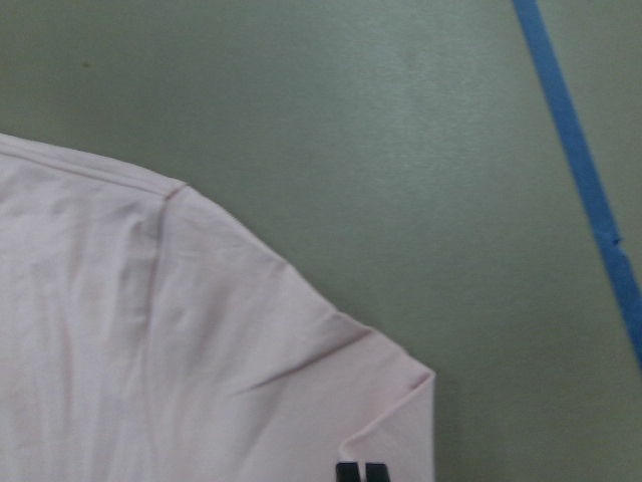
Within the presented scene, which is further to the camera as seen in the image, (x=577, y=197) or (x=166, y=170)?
(x=166, y=170)

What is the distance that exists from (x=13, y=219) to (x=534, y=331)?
0.827 ft

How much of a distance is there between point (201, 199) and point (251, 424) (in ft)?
0.34

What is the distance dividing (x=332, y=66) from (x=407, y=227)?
0.289 ft

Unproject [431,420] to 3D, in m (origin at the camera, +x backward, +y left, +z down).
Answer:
(-0.186, -0.044, 0.073)

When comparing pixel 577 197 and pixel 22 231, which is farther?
pixel 22 231

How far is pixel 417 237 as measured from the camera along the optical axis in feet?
0.67

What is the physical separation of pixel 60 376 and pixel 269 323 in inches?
4.01

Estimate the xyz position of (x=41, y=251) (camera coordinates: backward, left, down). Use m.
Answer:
(-0.229, 0.139, 0.006)

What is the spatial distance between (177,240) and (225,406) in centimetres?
7.9

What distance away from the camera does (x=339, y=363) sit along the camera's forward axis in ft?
0.65

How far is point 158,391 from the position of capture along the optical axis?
0.21 m

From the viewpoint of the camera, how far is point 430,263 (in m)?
0.20

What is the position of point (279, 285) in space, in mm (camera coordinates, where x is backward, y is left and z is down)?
(-208, 19, 21)

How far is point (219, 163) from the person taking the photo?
0.23 m

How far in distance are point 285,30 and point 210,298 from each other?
13.8 centimetres

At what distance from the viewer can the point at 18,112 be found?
0.25 meters

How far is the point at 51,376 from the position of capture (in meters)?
0.21

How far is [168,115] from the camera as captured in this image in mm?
234

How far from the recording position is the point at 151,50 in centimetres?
24.3

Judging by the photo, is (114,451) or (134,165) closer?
(114,451)
